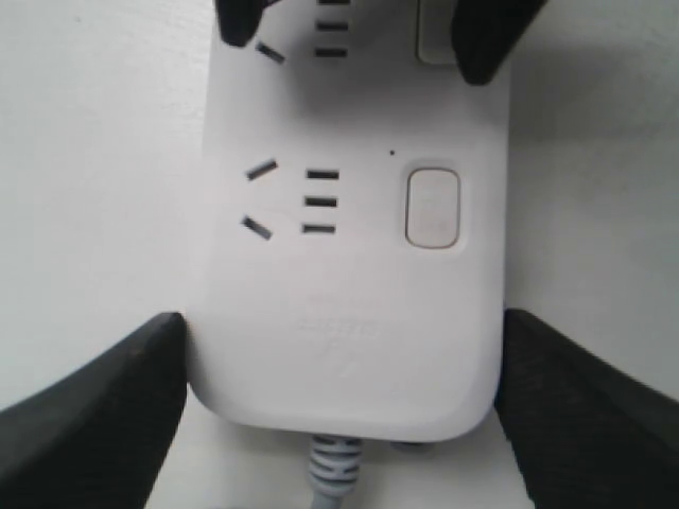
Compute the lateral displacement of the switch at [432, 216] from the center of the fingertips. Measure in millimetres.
19mm right

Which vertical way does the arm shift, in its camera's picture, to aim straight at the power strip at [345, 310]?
Up

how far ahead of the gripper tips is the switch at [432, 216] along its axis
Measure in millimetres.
6mm

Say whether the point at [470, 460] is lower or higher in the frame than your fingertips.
Lower

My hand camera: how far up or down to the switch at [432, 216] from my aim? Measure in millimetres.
35mm up

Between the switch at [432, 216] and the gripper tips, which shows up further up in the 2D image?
The switch at [432, 216]

